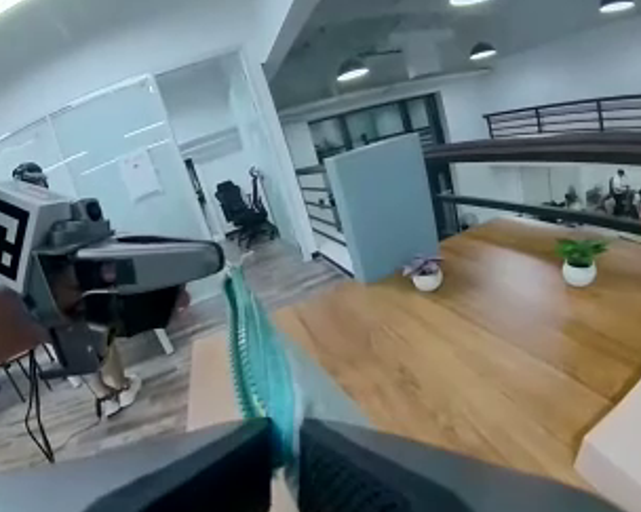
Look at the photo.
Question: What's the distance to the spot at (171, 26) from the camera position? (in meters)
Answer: 2.48

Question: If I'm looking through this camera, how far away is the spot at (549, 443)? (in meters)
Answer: 0.29

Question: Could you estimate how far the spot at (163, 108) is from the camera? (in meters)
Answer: 2.72

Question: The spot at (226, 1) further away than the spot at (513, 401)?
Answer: Yes

